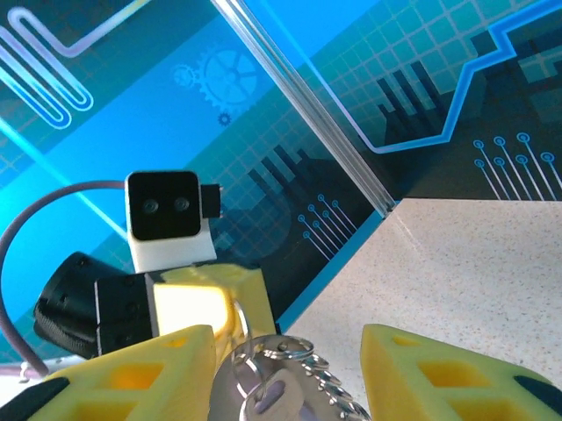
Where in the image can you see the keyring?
(248, 353)

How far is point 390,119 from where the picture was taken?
0.682 m

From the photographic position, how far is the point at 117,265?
70.4 centimetres

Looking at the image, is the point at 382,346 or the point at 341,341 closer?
the point at 382,346

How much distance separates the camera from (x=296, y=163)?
2.739 feet

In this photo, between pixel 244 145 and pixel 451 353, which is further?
pixel 244 145

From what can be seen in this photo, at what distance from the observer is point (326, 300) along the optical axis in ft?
2.447

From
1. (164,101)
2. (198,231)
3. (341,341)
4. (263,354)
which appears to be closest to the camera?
(263,354)

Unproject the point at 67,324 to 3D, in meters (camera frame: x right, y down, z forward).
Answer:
(-0.145, 0.075, 0.230)

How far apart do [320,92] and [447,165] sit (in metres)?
0.320

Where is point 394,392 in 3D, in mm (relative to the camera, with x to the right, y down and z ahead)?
(22, 35, 67)

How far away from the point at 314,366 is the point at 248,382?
2.6 cm

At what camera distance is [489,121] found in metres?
0.519

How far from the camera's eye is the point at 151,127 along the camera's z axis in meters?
0.716

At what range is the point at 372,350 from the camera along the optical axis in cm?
8.2

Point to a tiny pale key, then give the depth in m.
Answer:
(270, 396), 0.125 m

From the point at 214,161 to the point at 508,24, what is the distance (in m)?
0.565

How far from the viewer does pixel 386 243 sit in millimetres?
756

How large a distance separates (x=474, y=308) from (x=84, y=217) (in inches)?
27.76
